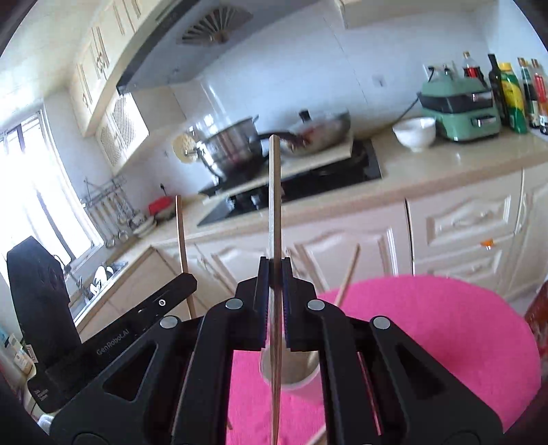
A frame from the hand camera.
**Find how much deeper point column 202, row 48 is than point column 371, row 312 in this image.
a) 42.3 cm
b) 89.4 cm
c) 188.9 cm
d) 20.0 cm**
a

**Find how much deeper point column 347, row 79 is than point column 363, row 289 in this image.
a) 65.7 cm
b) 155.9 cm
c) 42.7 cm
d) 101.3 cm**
c

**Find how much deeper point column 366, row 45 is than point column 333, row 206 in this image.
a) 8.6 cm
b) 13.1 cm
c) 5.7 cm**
b

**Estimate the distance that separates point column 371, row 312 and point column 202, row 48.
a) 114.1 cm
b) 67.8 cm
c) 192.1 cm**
a

